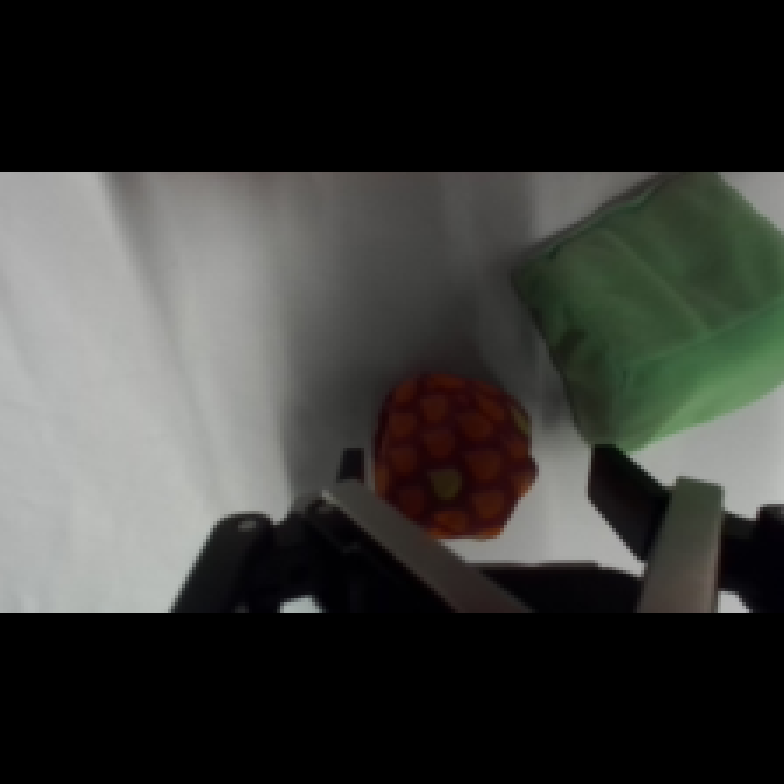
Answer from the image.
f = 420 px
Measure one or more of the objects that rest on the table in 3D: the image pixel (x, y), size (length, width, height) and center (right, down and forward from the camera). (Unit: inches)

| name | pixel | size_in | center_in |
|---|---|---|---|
| orange patterned ball | [453, 456] | [2.2, 1.9, 2.2] | [0.9, 0.7, 6.5] |

